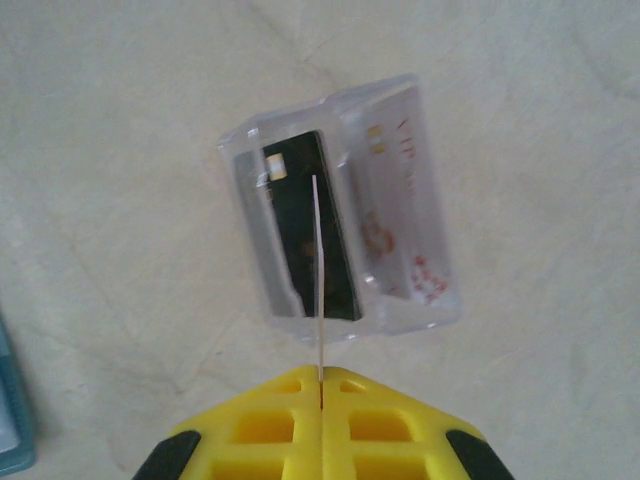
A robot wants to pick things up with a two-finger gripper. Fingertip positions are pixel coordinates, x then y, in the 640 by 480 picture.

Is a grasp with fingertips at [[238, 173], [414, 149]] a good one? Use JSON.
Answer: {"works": true}

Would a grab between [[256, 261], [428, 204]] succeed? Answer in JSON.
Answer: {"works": true}

